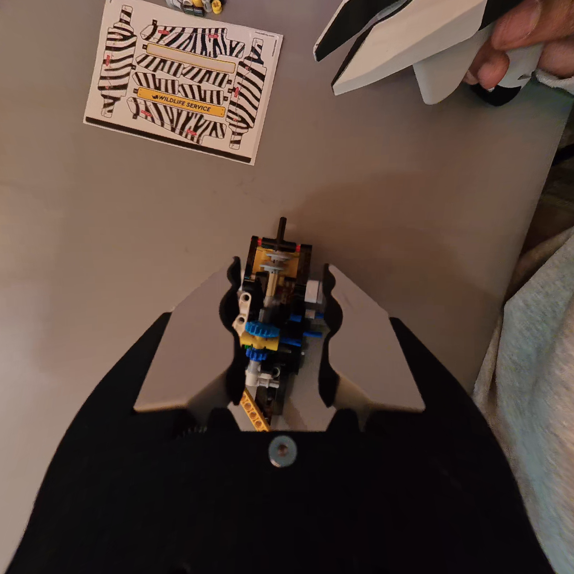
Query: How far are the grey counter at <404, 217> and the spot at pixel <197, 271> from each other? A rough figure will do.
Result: approx. 18 centimetres
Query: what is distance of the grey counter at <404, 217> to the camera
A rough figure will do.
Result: approx. 20 centimetres
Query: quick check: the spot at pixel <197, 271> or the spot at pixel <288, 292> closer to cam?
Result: the spot at pixel <288, 292>
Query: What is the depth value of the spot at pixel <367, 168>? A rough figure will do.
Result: approx. 20 centimetres
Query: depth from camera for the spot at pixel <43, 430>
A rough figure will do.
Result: approx. 21 centimetres
